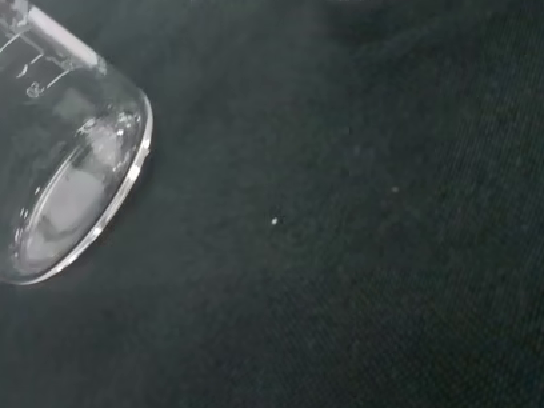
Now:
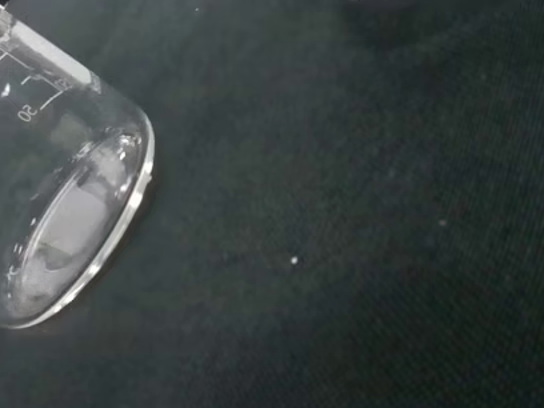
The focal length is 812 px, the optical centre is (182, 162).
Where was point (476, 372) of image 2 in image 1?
[413, 304]
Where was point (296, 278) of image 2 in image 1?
[275, 236]
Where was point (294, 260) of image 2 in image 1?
[274, 221]
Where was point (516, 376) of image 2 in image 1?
[443, 306]
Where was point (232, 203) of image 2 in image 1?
[221, 174]
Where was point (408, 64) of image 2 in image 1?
[376, 57]
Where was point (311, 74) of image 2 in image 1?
[293, 62]
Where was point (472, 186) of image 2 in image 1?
[420, 159]
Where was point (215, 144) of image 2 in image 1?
[207, 123]
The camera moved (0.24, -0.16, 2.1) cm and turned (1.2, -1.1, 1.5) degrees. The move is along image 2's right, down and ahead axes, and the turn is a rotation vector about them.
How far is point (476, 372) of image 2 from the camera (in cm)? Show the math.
Match in image 1: (413, 304)
Lens distortion: small
With the camera's turn undone = (413, 304) rotated by (-1.2, 1.1, -1.5) degrees = (435, 316)
Disparity in y = 316 − 372 = -56 px
Pixels from centre = 316 − 162 = 154 px
Depth = (focal length × move down − pixels from centre × move ahead) / disparity = (812 × (-0.16) − 154 × 2.1) / (-56) = (-129.92 − 323.4) / (-56) = -453.32 / (-56) = 8.1 cm
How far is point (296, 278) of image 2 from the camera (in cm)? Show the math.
Match in image 1: (275, 236)
Lens distortion: small
With the camera's turn undone = (275, 236) rotated by (-1.2, 1.1, -1.5) degrees = (293, 251)
Disparity in y = 251 − 278 = -27 px
Pixels from centre = 251 − 162 = 89 px
Depth = (focal length × move down − pixels from centre × move ahead) / disparity = (812 × (-0.16) − 89 × 2.1) / (-27) = (-129.92 − 186.9) / (-27) = -316.82 / (-27) = 11.7 cm
